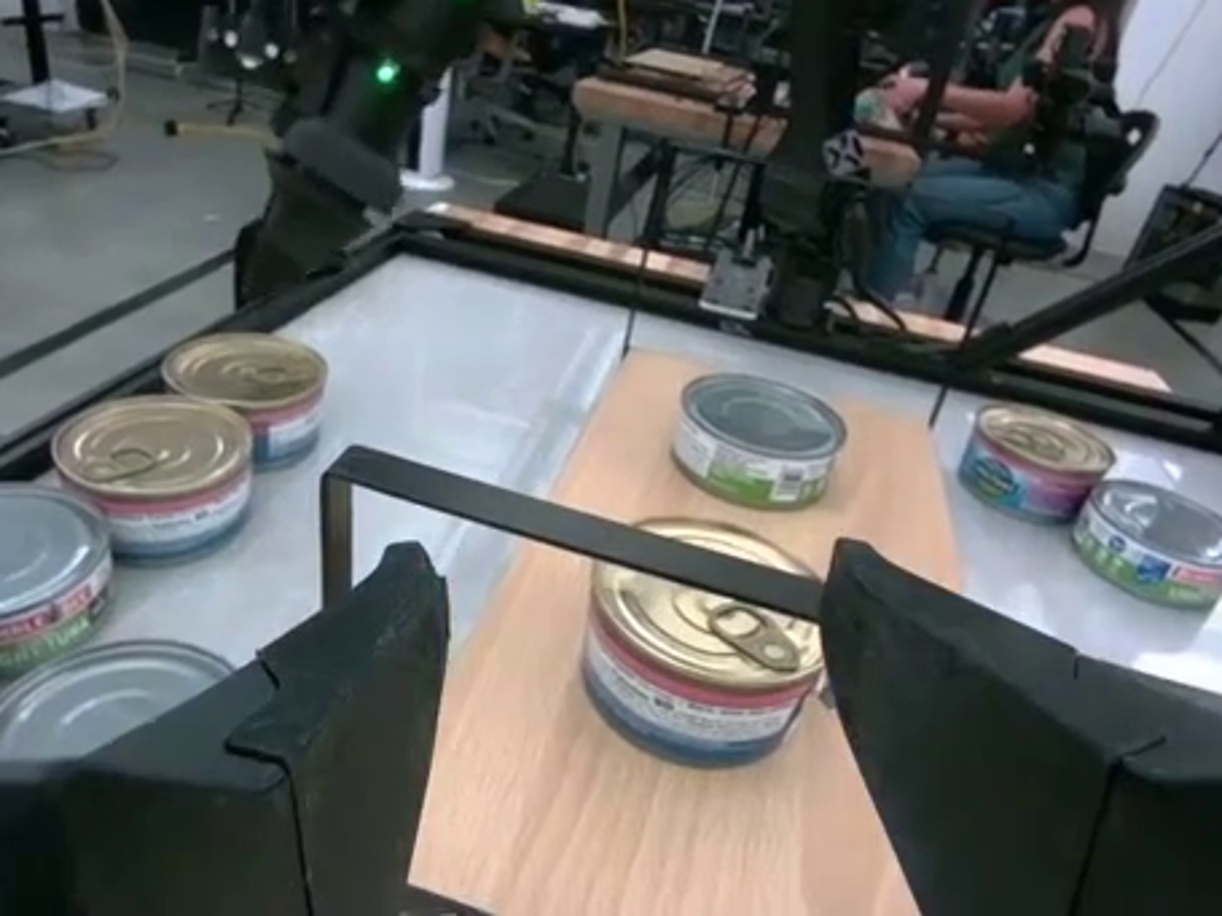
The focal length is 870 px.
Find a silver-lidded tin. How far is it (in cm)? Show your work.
Pixel: (761, 436)
Edges: (680, 423), (831, 461)
Apparent size = sqrt((831 - 680)**2 + (461 - 423)**2) = 156 px
Real size ~ 7.8 cm
Distance = focal length * real size / apparent size = 870 * 7.8 / 156 = 43.5 cm
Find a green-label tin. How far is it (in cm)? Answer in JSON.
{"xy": [1153, 541], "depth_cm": 51.5}
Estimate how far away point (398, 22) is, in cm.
43.4
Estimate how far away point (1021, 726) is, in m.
0.066
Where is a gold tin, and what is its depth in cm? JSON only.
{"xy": [731, 646], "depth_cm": 28.6}
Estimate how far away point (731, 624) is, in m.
0.294
